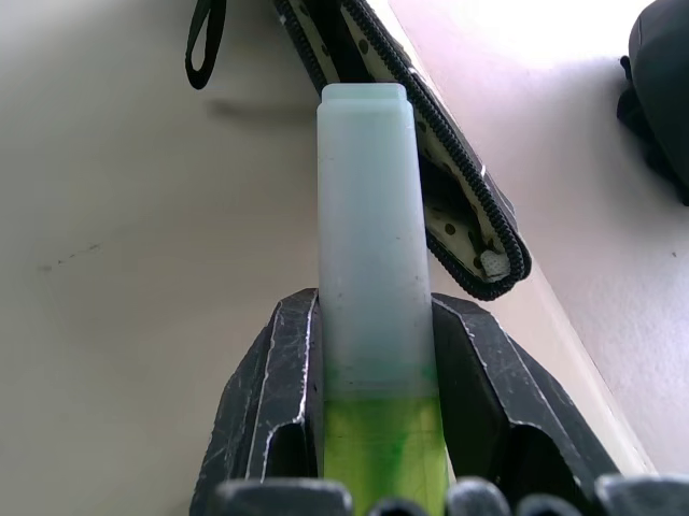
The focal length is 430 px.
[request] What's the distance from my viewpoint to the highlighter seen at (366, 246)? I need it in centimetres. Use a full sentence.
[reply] The distance between the lens and the highlighter seen at (366, 246) is 8.8 cm.
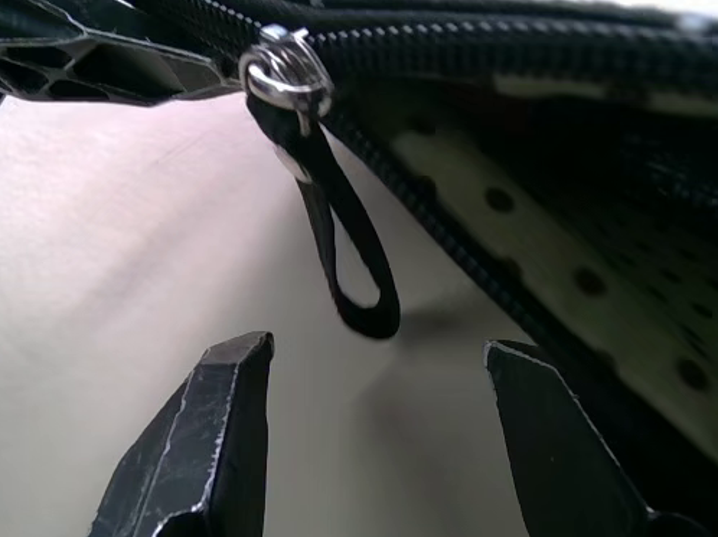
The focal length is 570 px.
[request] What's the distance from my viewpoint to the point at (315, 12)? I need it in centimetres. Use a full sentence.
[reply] The distance between the lens and the point at (315, 12) is 7.3 cm.
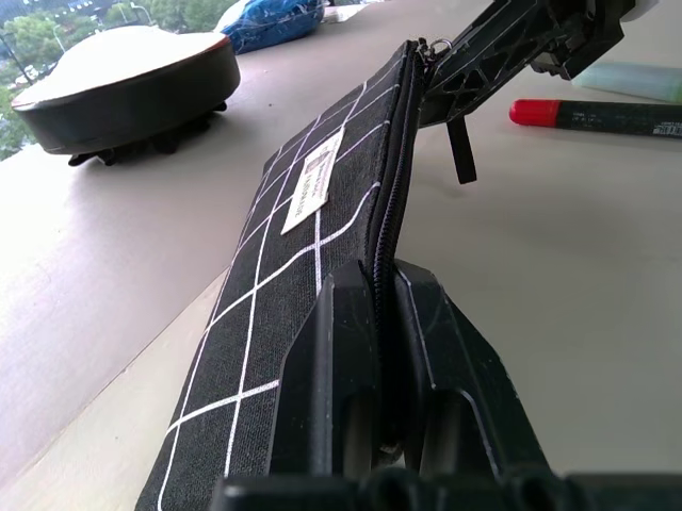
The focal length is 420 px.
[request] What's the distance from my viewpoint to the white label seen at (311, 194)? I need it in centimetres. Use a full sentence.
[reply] The distance between the lens and the white label seen at (311, 194) is 16.7 cm.
